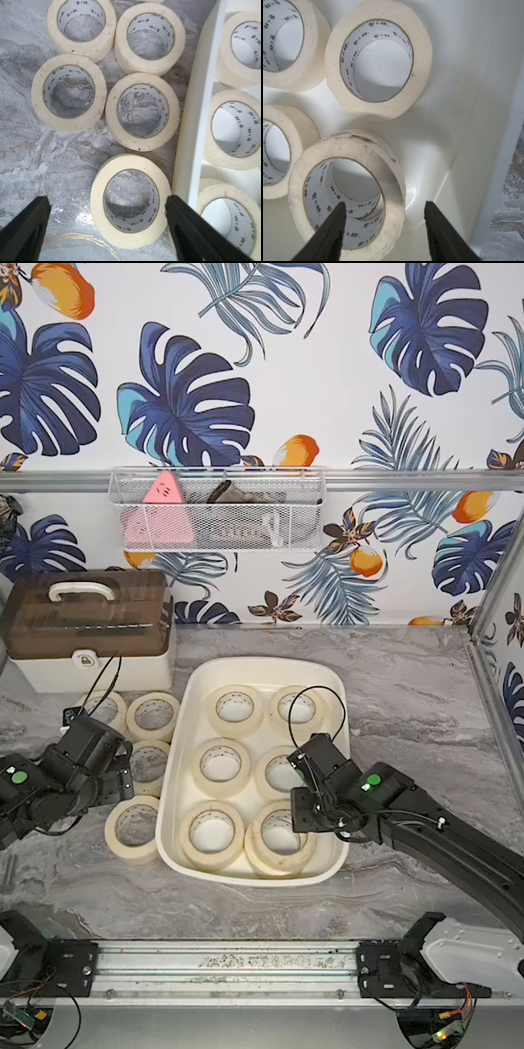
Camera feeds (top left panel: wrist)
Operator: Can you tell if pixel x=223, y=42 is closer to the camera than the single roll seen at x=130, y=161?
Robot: No
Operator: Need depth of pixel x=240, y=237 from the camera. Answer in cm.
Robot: Approximately 25.2 centimetres
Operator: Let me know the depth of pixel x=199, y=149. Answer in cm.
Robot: Approximately 17.4 centimetres
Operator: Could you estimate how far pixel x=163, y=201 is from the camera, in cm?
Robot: Approximately 22.2 centimetres
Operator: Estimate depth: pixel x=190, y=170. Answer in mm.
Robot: Approximately 176 millimetres
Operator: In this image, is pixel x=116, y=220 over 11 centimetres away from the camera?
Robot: Yes
